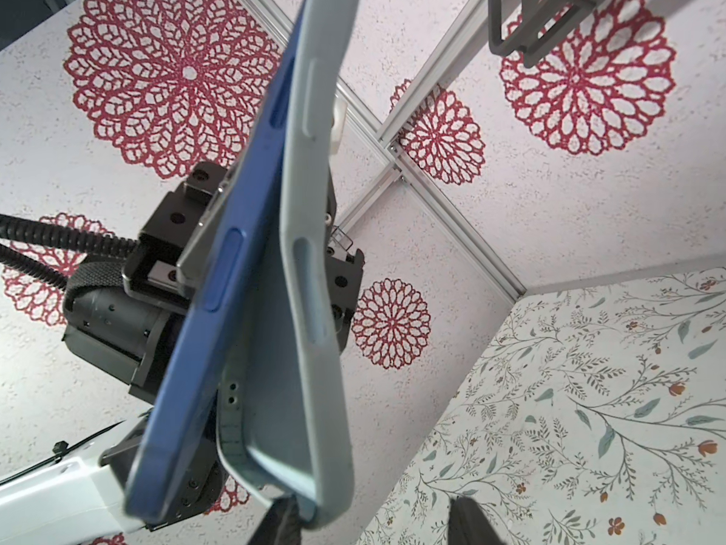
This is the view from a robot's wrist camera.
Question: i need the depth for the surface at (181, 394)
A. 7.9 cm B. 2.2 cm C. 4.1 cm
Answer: A. 7.9 cm

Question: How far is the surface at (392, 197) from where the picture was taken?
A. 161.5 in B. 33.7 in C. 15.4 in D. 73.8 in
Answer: B. 33.7 in

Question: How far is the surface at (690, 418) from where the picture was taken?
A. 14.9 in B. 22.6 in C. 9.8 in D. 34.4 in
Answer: A. 14.9 in

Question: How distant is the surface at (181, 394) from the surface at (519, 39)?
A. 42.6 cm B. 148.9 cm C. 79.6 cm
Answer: A. 42.6 cm

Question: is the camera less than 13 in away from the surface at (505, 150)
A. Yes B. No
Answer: B. No

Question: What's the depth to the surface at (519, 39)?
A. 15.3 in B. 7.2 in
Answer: A. 15.3 in

